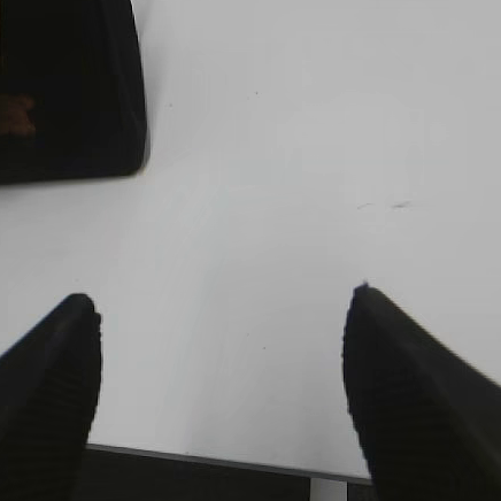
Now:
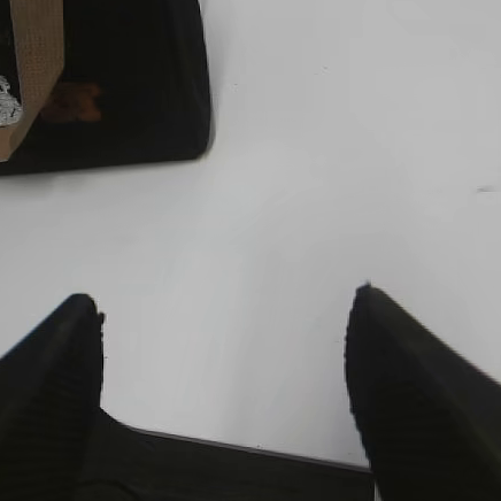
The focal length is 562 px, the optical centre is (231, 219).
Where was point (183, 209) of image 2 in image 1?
[117, 223]
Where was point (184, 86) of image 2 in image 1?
[119, 102]
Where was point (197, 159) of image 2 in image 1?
[132, 174]
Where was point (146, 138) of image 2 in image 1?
[81, 153]
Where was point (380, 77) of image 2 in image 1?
[307, 102]
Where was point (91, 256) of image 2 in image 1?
[22, 270]
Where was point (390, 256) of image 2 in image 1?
[316, 266]
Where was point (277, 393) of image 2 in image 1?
[208, 399]
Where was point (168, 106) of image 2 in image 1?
[103, 121]
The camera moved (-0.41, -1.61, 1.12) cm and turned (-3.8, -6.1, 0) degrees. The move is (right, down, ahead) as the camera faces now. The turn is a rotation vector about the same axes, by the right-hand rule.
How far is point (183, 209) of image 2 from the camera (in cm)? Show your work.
In image 1: (117, 223)
Lens distortion: small
Corrected for the turn = (117, 223) rotated by (3.8, 6.1, 0) degrees = (178, 186)
Parallax in y = 186 − 209 = -23 px
Pixels from centre = 186 − 219 = -33 px
Depth = (focal length × move down − pixels from centre × move ahead) ÷ parallax = (562 × (-1.61) − (-33) × 1.12) ÷ (-23) = (-904.82 − (-36.96)) ÷ (-23) = -867.86 ÷ (-23) = 37.7 cm
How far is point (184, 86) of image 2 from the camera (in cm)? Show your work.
In image 1: (119, 102)
Lens distortion: small
Corrected for the turn = (119, 102) rotated by (3.8, 6.1, 0) degrees = (179, 65)
Parallax in y = 65 − 86 = -21 px
Pixels from centre = 65 − 219 = -154 px
Depth = (focal length × move down − pixels from centre × move ahead) ÷ parallax = (562 × (-1.61) − (-154) × 1.12) ÷ (-21) = (-904.82 − (-172.48)) ÷ (-21) = -732.34 ÷ (-21) = 34.9 cm
